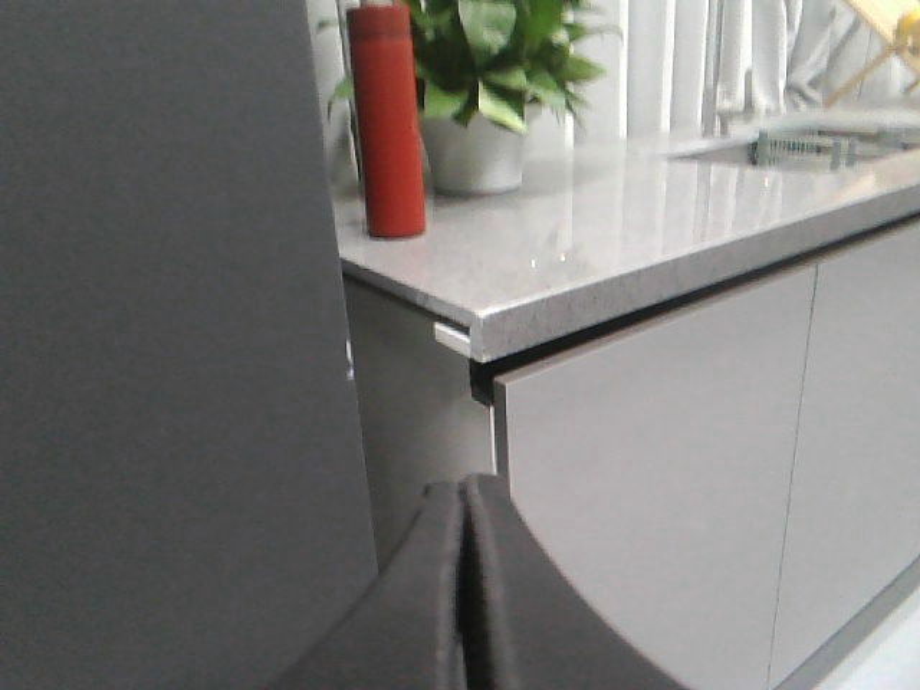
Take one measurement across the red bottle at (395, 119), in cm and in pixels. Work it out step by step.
Real span ≈ 6.1 cm
Edge pixels: (359, 123), (417, 118)
Apparent span = √((417 − 359)² + (123 − 118)²) = 58 px
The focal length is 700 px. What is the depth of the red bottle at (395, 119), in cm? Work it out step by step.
Distance from the camera = focal length × real span ÷ apparent span = 700 × 6.1 ÷ 58 = 73.6 cm
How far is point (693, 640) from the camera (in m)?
0.901
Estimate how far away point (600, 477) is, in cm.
70.6
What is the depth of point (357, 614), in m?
0.074
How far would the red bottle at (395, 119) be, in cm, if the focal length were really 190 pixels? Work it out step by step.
Distance from the camera = focal length × real span ÷ apparent span = 190 × 6.1 ÷ 58 = 20.0 cm
